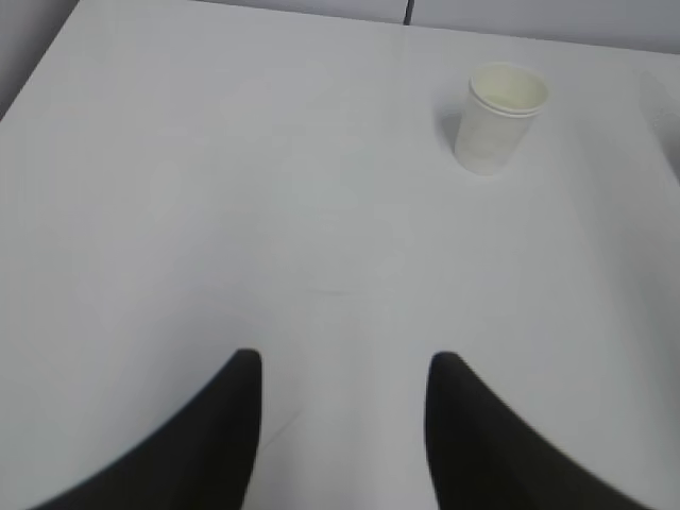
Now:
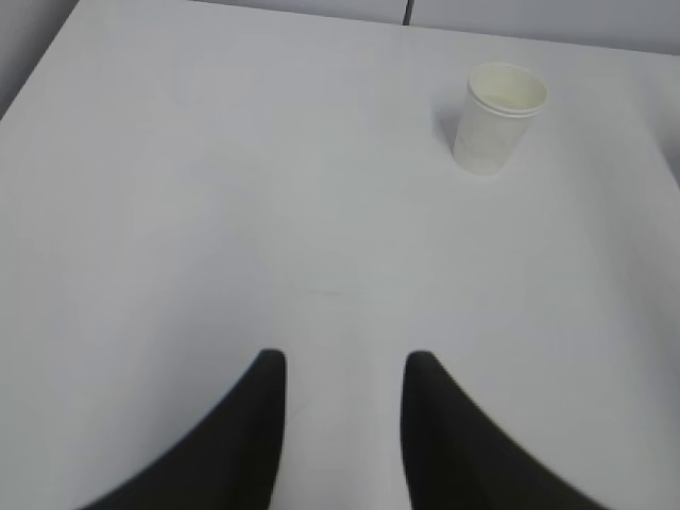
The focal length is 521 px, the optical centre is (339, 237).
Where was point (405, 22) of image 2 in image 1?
[406, 22]
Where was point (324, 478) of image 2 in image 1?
[327, 480]
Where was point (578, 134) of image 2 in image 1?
[579, 134]
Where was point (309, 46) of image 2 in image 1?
[310, 46]
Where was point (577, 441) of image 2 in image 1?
[580, 442]
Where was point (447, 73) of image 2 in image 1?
[448, 73]
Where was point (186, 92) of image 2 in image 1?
[186, 93]
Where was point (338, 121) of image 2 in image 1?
[339, 121]
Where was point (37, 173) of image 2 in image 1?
[38, 174]
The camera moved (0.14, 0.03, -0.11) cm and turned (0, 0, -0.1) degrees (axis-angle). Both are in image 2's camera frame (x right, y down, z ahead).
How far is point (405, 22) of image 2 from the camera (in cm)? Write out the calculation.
Same point in image 1: (406, 22)
Lens distortion: small
With the camera's turn undone = (406, 22) rotated by (0, 0, 0.1) degrees = (406, 22)
Shift in x = 406 - 405 = 1 px, too small to triangulate
Depth by eye: about 68.7 cm
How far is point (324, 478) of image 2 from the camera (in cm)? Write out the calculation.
Same point in image 1: (327, 480)
Lens distortion: small
With the camera's turn undone = (327, 480) rotated by (0, 0, 0.1) degrees = (327, 480)
Shift in x = 327 - 324 = 3 px, too small to triangulate
Depth by eye: about 32.3 cm
